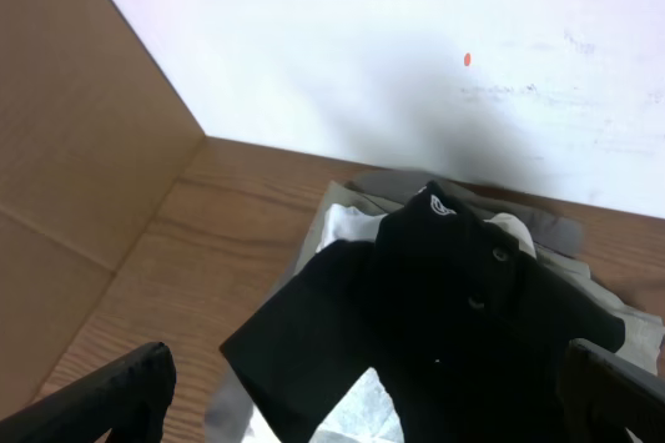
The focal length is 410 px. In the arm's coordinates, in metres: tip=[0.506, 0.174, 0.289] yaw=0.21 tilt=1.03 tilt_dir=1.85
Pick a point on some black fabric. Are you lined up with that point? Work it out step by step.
Black fabric: at (432, 306)
Spot straight below the gripper: (397, 428)
Error right in the picture ~ 0.024 m
Error up in the picture ~ 0.066 m
Picture right, in the arm's axes = (cos(yaw), sin(yaw)) = (cos(0.21), sin(0.21)) = (0.978, 0.208)
Picture up, in the arm's axes = (-sin(yaw), cos(yaw)) = (-0.208, 0.978)
Move = error right * picture right + error up * picture up = 0.024 * (0.978, 0.208) + 0.066 * (-0.208, 0.978) = (0.010, 0.070) m
Goal = tip + move = (0.506, 0.174) + (0.010, 0.070) = (0.516, 0.244) m
Length of the move = sqrt(0.010**2 + 0.070**2) = 0.071 m
Lined up (within 0.02 m)? 0.071 >= 0.02, so no
